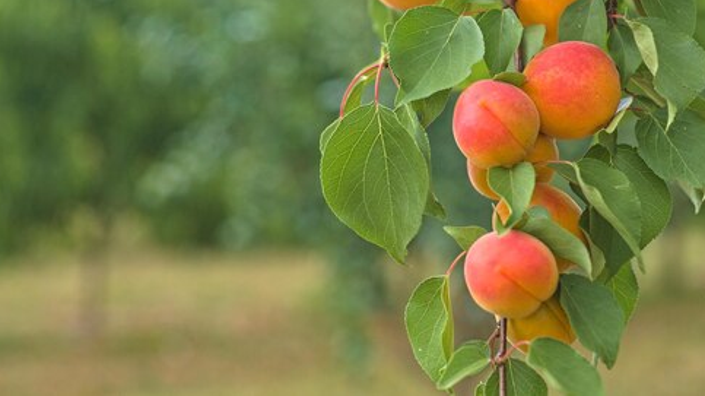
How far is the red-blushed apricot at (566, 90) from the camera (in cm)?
94.8
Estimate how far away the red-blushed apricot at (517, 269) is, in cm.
93.3
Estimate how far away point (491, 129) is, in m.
0.939
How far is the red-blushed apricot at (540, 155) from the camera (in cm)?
97.5
